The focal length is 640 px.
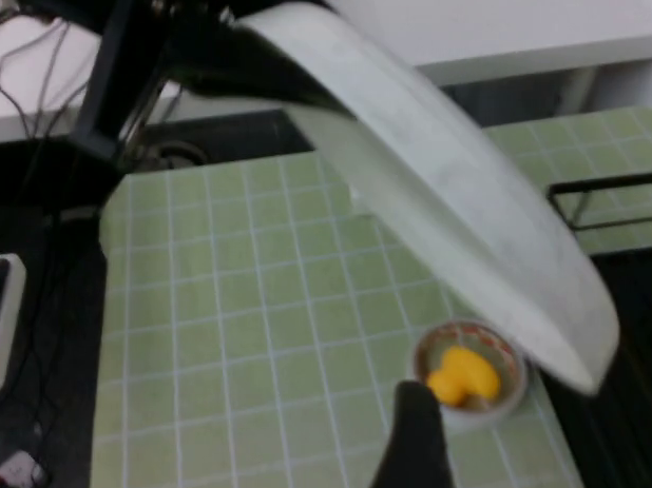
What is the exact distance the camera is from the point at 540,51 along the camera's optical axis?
757mm

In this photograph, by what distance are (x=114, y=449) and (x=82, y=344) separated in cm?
100.1

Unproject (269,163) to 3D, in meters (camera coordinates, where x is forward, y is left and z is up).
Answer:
(0.681, 0.060, 0.085)

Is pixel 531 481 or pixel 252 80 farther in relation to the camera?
pixel 531 481

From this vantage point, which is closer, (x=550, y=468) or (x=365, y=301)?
(x=550, y=468)

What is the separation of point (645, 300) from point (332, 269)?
0.27 metres

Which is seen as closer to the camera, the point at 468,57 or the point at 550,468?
the point at 550,468

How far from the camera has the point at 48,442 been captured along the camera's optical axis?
4.165ft

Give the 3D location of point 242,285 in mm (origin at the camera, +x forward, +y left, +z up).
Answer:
(583, 76, -38)

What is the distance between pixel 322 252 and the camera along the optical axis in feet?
1.98

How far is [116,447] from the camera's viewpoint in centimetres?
48.7

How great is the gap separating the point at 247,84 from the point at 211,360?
0.34 metres

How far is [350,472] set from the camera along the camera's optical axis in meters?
0.47

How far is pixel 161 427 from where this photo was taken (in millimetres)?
496

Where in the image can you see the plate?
(456, 211)

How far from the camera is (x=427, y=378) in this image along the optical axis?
50.2 cm

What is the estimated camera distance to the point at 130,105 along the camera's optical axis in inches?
9.47

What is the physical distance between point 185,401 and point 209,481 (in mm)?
69
